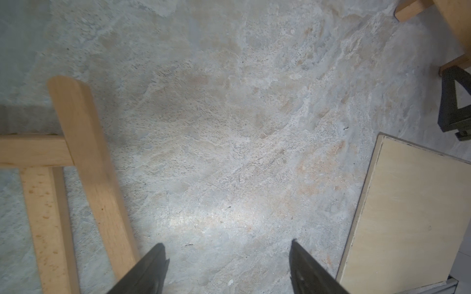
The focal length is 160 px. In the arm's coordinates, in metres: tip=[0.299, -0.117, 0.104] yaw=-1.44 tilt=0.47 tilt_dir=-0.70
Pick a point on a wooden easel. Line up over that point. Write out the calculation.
Wooden easel: at (38, 154)
Going straight down, the gripper lands at: (199, 190)
Error right in the image: about -0.112 m
Error up in the image: about 0.048 m
Image right, in the arm's axes = (cos(yaw), sin(yaw)) = (cos(-1.44), sin(-1.44)) = (0.130, -0.991)
Image up, in the arm's axes = (-sin(yaw), cos(yaw)) = (0.991, 0.130)
Move = error right * image right + error up * image up = -0.112 * (0.130, -0.991) + 0.048 * (0.991, 0.130) = (0.033, 0.117) m
Target = tip + move = (0.299, -0.117) + (0.033, 0.117) = (0.332, 0.000) m
Distance to move = sqrt(0.033^2 + 0.117^2) = 0.122 m
Lined up to begin with (within 0.02 m)? 0.122 >= 0.02, so no
